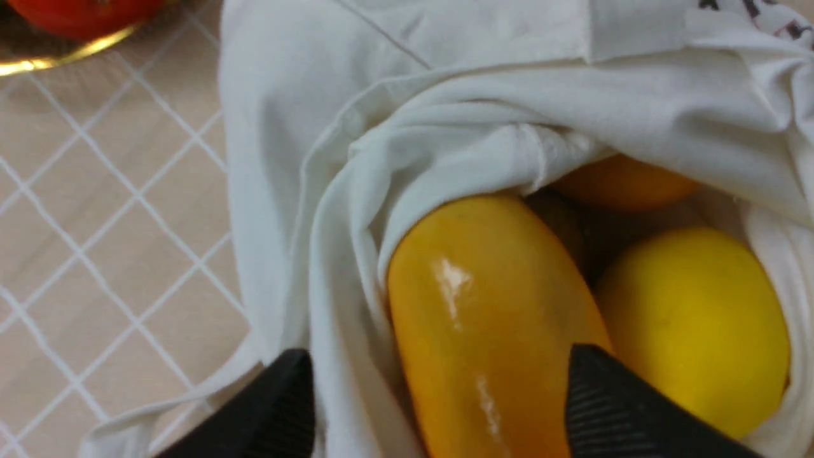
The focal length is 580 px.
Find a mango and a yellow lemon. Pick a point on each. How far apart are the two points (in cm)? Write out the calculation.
Mango: pixel (484, 305), depth ≈ 16.6 cm
Yellow lemon: pixel (693, 324), depth ≈ 18.2 cm
Difference across the image ≈ 6.8 cm
Depth difference = 18.2 − 16.6 = 1.6 cm
Total distance = √(difference across the image² + depth difference²) = √(6.8² + 1.6²) = 7.0 cm
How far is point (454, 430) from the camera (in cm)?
16.9
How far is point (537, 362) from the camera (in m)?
0.163
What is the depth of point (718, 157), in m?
0.173
